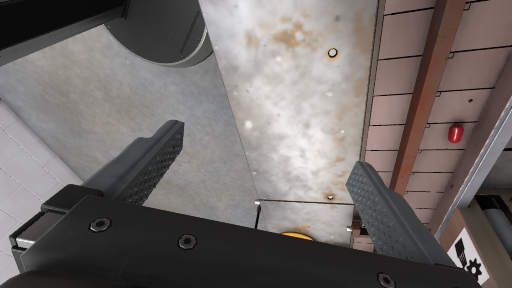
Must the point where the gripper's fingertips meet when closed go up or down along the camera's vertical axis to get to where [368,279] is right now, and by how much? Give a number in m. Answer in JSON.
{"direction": "down", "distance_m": 0.027}

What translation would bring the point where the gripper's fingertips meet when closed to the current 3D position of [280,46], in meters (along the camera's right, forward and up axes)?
(0.016, 0.076, 0.102)

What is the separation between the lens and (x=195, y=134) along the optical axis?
1602 mm

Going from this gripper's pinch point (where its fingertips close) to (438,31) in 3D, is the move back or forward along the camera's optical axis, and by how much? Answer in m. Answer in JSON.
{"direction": "forward", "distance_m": 0.025}

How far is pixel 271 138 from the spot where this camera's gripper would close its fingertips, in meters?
0.157

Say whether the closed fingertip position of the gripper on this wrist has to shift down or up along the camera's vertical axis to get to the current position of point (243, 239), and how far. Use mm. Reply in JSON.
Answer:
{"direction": "down", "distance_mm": 18}

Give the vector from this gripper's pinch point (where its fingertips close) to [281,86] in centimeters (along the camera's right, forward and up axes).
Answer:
(2.0, 10.4, 7.0)

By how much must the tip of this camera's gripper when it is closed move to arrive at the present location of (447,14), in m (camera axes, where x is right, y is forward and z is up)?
(0.129, 0.016, 0.100)

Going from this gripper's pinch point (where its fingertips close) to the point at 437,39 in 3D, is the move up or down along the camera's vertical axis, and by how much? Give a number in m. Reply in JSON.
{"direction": "up", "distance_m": 0.087}

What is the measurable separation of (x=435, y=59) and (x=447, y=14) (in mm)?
33

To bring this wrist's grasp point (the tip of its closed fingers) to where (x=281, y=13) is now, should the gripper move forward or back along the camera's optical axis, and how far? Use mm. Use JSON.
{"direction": "forward", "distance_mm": 57}

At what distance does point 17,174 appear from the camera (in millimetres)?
1841

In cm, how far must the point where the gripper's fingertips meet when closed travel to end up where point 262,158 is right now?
18.4

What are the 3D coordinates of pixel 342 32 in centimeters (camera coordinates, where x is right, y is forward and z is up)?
(7.8, 21.0, 10.0)

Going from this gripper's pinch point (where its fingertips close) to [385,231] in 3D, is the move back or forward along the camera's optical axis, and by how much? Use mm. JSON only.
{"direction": "back", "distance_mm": 44}

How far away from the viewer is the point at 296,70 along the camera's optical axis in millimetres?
241

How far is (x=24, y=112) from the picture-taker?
1.810 meters

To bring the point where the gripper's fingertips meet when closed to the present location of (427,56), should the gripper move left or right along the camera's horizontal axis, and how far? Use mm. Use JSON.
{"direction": "right", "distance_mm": 135}
